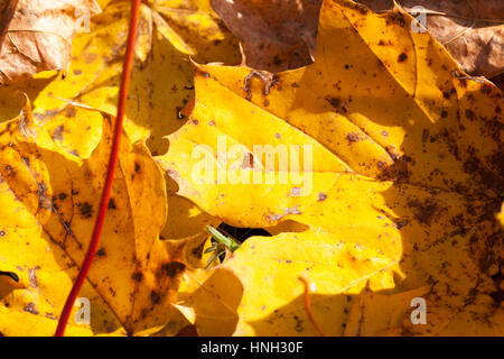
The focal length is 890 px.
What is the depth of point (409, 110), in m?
0.304
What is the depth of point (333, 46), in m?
0.304
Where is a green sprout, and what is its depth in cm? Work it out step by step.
Position in the image: (220, 245)
Edges: (207, 267), (224, 235)
Size in the image = sqrt((224 - 207)**2 + (267 - 235)**2) = 36 px
Physical size ~ 1.3 cm
Depth = focal length * physical size / size in the image = 890 * 1.3 / 36 = 32.1 cm
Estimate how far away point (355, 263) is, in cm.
28.9
